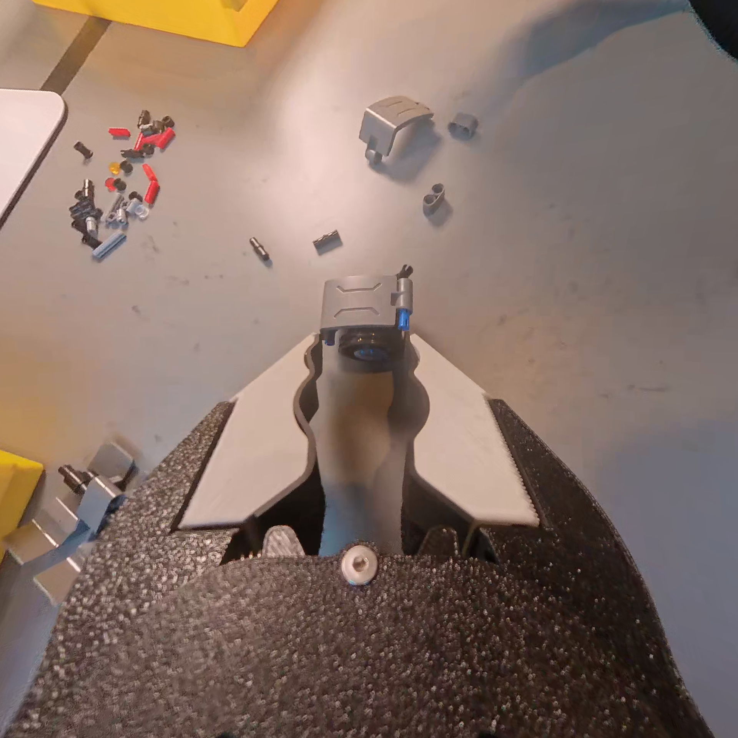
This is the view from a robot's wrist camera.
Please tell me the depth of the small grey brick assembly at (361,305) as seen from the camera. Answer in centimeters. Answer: 13.3 centimeters
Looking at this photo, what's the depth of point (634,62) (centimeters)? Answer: 17.7 centimeters
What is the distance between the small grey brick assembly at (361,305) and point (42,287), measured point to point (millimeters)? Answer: 231 millimeters
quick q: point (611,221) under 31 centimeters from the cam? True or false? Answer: true
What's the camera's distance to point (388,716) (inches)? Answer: 1.5 inches
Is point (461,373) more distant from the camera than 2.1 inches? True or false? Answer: true
